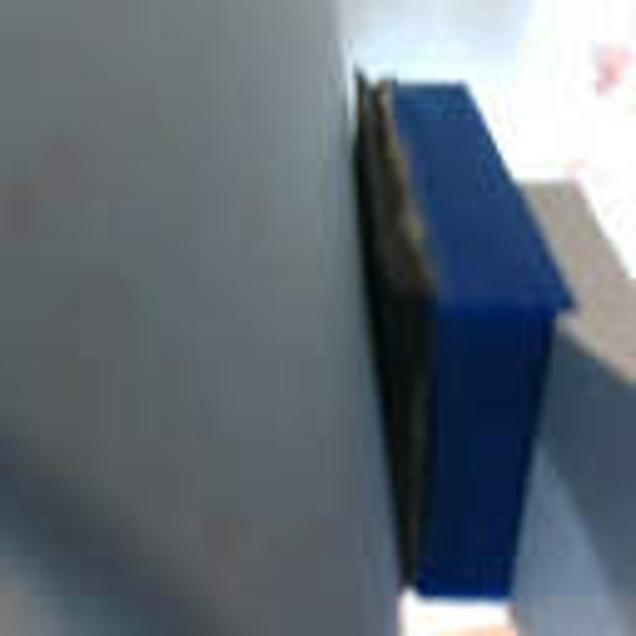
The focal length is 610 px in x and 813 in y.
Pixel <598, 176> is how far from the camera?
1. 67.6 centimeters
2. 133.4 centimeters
1. 67.6 centimeters
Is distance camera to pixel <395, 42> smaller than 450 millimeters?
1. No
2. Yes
1. No
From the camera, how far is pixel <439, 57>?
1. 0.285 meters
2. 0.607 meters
2. 0.607 meters
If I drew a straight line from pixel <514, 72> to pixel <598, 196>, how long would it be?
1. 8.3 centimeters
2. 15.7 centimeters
2. 15.7 centimeters
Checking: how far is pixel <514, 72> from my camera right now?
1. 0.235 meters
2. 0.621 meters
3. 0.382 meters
2. 0.621 meters
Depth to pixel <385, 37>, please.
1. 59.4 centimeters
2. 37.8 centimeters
1. 59.4 centimeters
